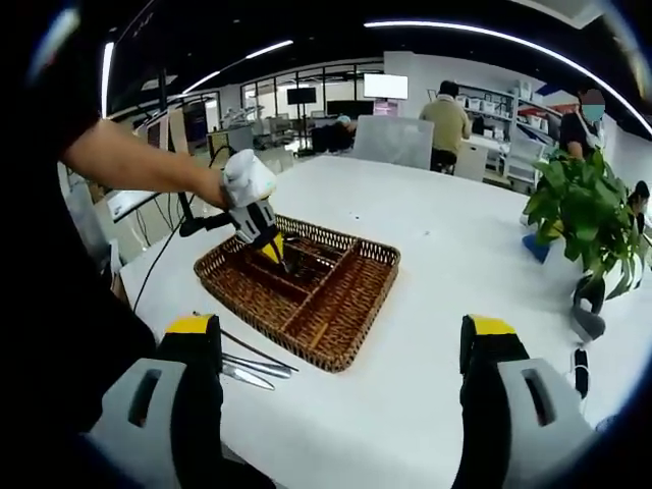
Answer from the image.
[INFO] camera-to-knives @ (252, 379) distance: 23 centimeters
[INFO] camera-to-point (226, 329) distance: 30 centimeters
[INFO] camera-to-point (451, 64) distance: 325 centimeters
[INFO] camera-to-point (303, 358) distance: 26 centimeters
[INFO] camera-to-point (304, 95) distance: 387 centimeters
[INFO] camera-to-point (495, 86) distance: 290 centimeters
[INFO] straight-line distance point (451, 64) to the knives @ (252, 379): 556 centimeters
